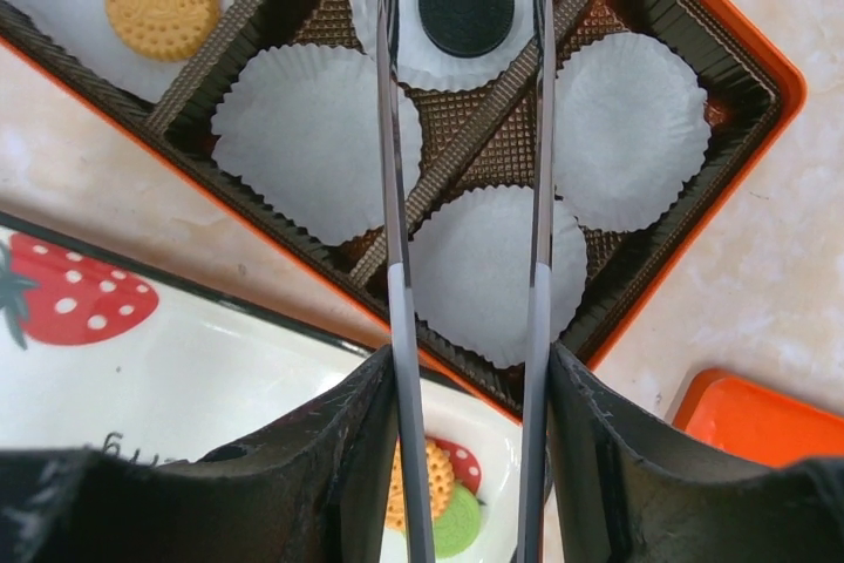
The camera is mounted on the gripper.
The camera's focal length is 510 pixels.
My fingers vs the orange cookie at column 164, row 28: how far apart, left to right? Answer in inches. Left 5.7 in.
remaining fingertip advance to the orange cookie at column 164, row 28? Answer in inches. 6.2 in.
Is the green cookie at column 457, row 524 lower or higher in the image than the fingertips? Lower.
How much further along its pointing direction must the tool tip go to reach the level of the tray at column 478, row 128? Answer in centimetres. 11.4 cm.
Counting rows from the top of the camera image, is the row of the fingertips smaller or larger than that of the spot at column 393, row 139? Larger.
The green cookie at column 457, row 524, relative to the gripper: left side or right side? Left.
